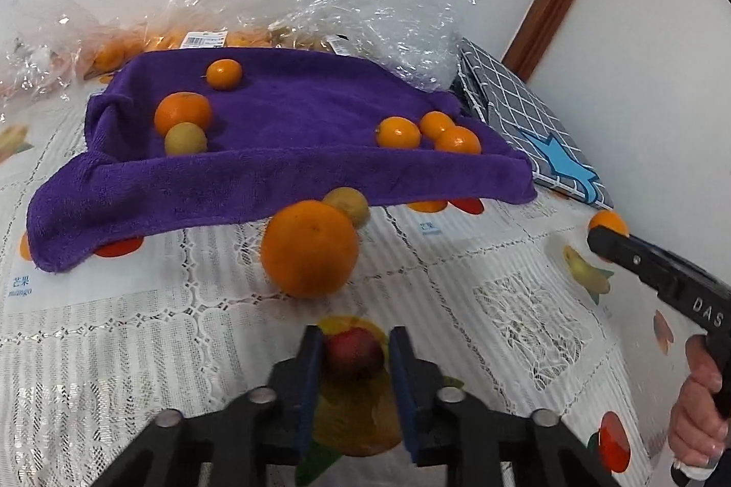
Q: If you cut out the large round orange located at (310,248) and the small yellow fruit located at (185,139) and pasted them in a row keeping their left-to-right order, which would be leftmost, the large round orange located at (310,248) or the small yellow fruit located at (185,139)?
A: the small yellow fruit
Q: If the small yellow fruit located at (185,139) and the large round orange located at (310,248) swapped places, which way would the large round orange located at (310,248) have to move across the image, left or right?
A: left
